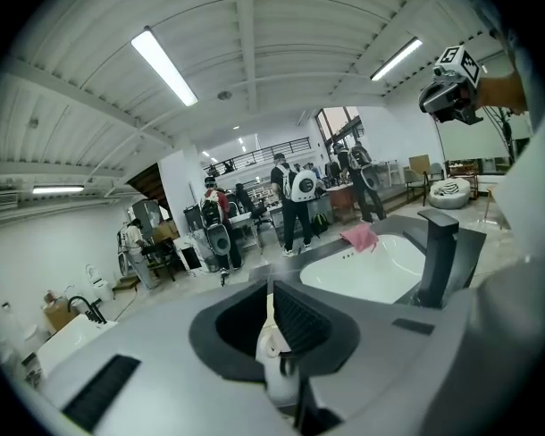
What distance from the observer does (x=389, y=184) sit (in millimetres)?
3020

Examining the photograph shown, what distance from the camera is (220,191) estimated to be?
6.563 ft

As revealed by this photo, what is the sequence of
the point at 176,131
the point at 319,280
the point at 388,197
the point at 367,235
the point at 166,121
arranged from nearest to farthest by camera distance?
the point at 319,280 → the point at 367,235 → the point at 166,121 → the point at 176,131 → the point at 388,197

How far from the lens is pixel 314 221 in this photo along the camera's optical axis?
100.92 inches

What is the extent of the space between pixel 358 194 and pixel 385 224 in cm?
237.9

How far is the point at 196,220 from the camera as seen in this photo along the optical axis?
274.1 centimetres

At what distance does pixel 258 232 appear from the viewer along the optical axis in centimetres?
283.6

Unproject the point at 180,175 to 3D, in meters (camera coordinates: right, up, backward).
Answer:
(-1.993, 0.929, -2.525)

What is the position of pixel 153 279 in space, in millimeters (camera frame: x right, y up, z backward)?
(-2835, -1473, -2407)

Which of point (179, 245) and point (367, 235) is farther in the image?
point (179, 245)

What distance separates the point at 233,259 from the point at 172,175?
228.9 cm

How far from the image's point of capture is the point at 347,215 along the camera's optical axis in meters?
2.57

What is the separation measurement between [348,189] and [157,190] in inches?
190.36

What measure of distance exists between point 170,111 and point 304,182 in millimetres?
2185

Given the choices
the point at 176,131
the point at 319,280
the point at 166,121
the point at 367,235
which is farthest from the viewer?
the point at 176,131

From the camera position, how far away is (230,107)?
1994mm

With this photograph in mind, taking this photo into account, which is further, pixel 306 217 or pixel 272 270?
pixel 306 217

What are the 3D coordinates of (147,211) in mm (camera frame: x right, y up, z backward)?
(-3079, 163, -2610)

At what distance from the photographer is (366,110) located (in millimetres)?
3096

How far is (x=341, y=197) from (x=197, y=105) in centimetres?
310.0

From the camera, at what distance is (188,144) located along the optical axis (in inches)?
88.95

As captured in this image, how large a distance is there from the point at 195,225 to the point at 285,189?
215.0 centimetres

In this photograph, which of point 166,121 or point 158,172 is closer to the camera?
point 166,121
